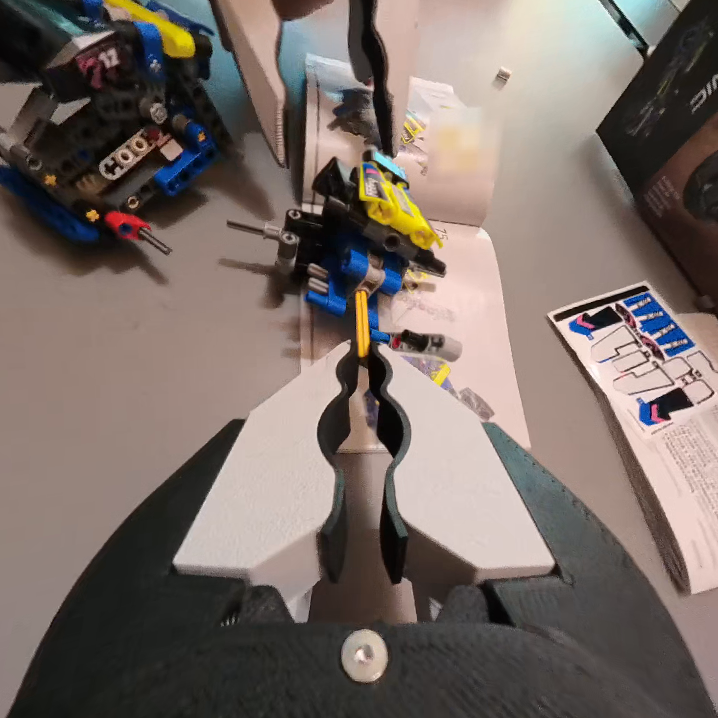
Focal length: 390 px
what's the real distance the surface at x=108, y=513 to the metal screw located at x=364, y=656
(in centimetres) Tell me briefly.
Somewhere around 12.3 cm.
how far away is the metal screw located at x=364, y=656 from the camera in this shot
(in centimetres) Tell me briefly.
About 5.1 cm from the camera.
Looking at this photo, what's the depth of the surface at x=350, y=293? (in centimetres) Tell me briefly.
Somewhere near 16.6 cm.
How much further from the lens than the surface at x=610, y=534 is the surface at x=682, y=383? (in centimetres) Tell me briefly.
About 14.0 cm further away.
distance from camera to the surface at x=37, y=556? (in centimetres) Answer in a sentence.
It's roughly 12.6 cm from the lens.
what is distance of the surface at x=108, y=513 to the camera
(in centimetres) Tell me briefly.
Roughly 13.5 cm.
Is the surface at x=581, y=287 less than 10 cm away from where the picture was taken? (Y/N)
N.
